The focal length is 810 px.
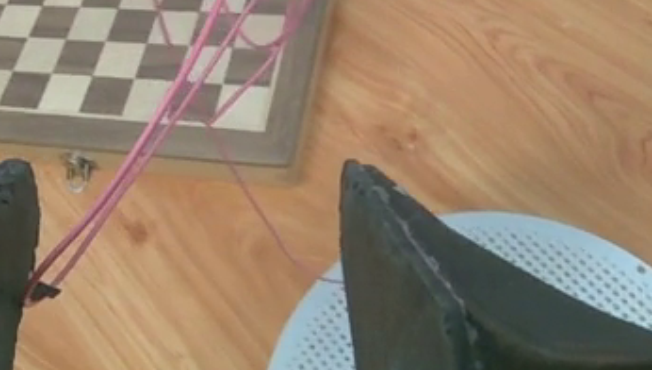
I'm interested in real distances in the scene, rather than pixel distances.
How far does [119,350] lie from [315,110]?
189 mm

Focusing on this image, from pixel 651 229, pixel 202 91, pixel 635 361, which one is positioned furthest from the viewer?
pixel 202 91

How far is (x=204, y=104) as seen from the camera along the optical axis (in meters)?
0.501

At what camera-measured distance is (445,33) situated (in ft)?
1.782

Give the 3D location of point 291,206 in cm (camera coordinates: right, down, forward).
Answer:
(-2.2, 1.2, 48.8)

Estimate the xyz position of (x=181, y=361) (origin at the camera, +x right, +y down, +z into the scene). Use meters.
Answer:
(-0.079, 0.095, 0.447)

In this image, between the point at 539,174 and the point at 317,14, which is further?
the point at 317,14

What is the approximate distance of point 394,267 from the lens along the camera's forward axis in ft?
0.342

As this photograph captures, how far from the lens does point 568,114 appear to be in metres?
0.503

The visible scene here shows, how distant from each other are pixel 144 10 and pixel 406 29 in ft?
0.594

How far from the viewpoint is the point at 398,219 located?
11.4cm

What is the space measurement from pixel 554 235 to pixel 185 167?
218 millimetres

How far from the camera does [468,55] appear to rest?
53.2 cm

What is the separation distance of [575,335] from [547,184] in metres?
0.419

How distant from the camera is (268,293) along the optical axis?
463 mm

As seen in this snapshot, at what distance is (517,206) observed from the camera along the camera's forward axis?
0.475 metres

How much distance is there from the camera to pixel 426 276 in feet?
0.307

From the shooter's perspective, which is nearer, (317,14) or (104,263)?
(104,263)

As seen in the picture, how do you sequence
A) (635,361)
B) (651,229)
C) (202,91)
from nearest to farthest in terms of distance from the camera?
(635,361) < (651,229) < (202,91)

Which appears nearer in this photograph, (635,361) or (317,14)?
(635,361)

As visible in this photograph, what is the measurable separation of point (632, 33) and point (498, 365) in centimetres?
50.4

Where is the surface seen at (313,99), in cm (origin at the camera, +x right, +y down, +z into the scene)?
(-0.9, -5.5, 51.3)

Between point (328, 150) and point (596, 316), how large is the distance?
42.4 centimetres
